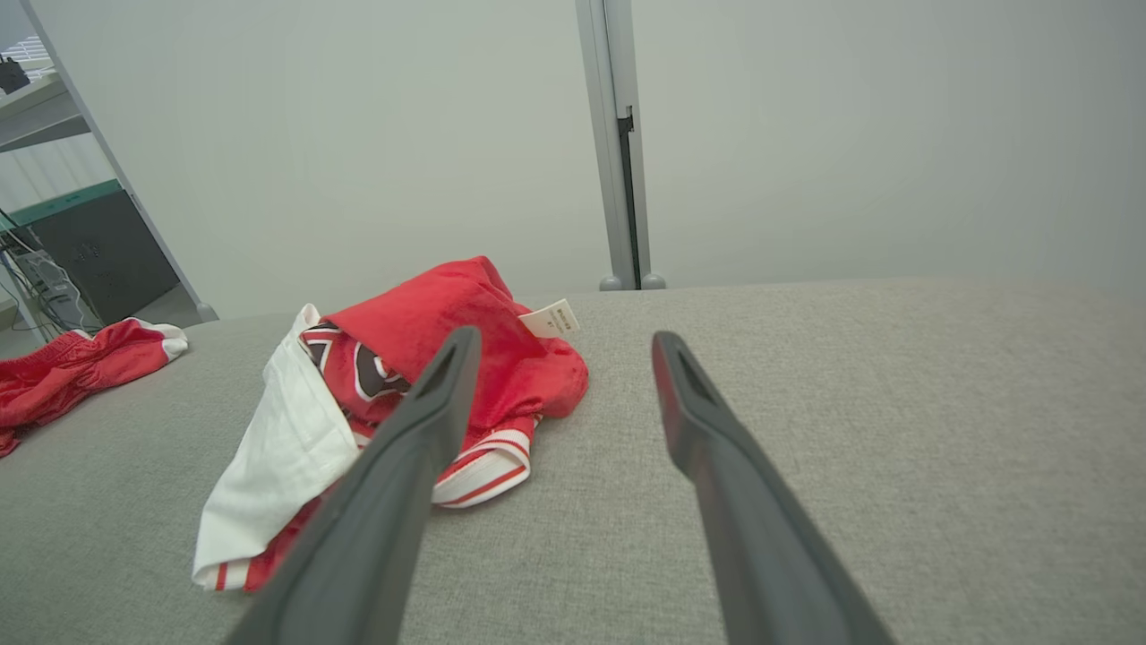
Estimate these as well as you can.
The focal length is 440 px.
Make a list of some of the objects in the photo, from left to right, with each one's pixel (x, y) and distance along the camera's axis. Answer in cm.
- red and white jersey: [333, 380]; 21.3 cm
- red cloth garment: [368, 354]; 21.4 cm

